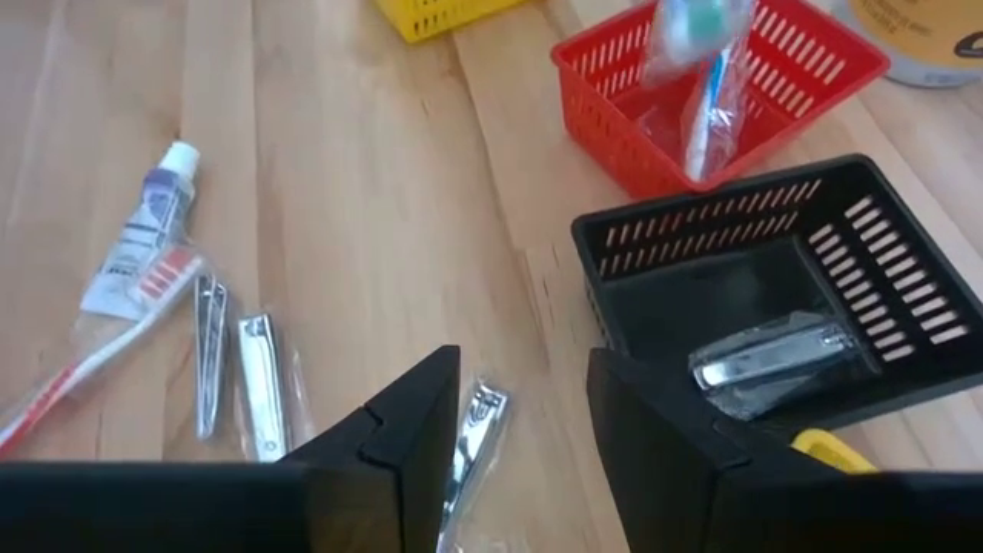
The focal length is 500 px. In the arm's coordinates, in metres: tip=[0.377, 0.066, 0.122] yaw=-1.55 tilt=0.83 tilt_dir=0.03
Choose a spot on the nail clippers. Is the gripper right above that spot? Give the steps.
Nail clippers: at (479, 427)
Going straight down, the gripper lands at: (512, 453)
Offset right in the image ≈ -0.015 m
Offset up in the image ≈ 0.010 m
Image right, in the arm's axes = (cos(yaw), sin(yaw)) = (cos(-1.55), sin(-1.55)) = (0.021, -1.000)
Image up, in the arm's axes = (-sin(yaw), cos(yaw)) = (1.000, 0.021)
Move = offset right · image right + offset up · image up = -0.015 · (0.021, -1.000) + 0.010 · (1.000, 0.021) = (0.010, 0.015) m
Target = tip + move = (0.377, 0.066) + (0.010, 0.015) = (0.387, 0.081) m
Length of the move = √(0.010² + 0.015²) = 0.018 m
Lined up (within 0.02 m)? 0.018 < 0.02, so yes
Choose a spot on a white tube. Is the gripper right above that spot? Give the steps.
White tube: at (146, 231)
Going straight down, the gripper lands at: (512, 453)
Offset right in the image ≈ -0.192 m
Offset up in the image ≈ 0.109 m
Image right, in the arm's axes = (cos(yaw), sin(yaw)) = (cos(-1.55), sin(-1.55)) = (0.021, -1.000)
Image up, in the arm's axes = (-sin(yaw), cos(yaw)) = (1.000, 0.021)
Move = offset right · image right + offset up · image up = -0.192 · (0.021, -1.000) + 0.109 · (1.000, 0.021) = (0.105, 0.194) m
Target = tip + move = (0.377, 0.066) + (0.105, 0.194) = (0.482, 0.260) m
Length of the move = √(0.105² + 0.194²) = 0.221 m
Lined up (within 0.02 m)? 0.221 ≥ 0.02, so no
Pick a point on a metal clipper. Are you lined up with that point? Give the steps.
Metal clipper: at (762, 361)
Going straight down, the gripper lands at: (512, 453)
Offset right in the image ≈ 0.121 m
Offset up in the image ≈ 0.040 m
Image right, in the arm's axes = (cos(yaw), sin(yaw)) = (cos(-1.55), sin(-1.55)) = (0.021, -1.000)
Image up, in the arm's axes = (-sin(yaw), cos(yaw)) = (1.000, 0.021)
Move = offset right · image right + offset up · image up = 0.121 · (0.021, -1.000) + 0.040 · (1.000, 0.021) = (0.043, -0.120) m
Target = tip + move = (0.377, 0.066) + (0.043, -0.120) = (0.420, -0.054) m
Length of the move = √(0.043² + (-0.120)²) = 0.127 m
Lined up (within 0.02 m)? 0.127 ≥ 0.02, so no
